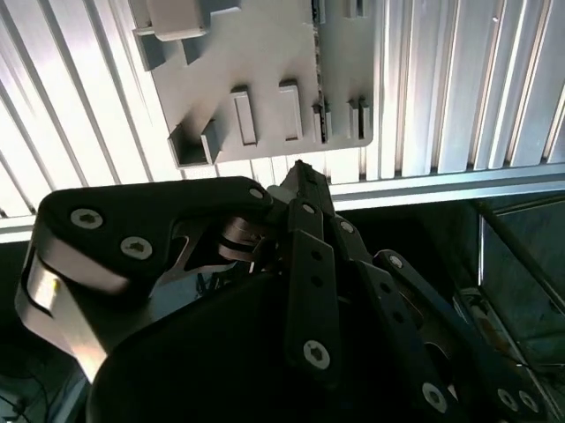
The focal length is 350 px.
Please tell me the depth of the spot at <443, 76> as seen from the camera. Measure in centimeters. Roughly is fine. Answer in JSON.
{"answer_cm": 34}
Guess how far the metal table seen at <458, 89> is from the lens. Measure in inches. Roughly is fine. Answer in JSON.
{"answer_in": 13}
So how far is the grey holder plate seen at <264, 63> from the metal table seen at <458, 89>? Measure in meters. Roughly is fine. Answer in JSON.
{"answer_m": 0.19}
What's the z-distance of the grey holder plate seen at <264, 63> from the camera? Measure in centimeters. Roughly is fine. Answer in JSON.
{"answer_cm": 33}
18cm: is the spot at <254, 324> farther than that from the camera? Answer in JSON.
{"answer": false}
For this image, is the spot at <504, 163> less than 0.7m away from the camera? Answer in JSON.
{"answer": true}
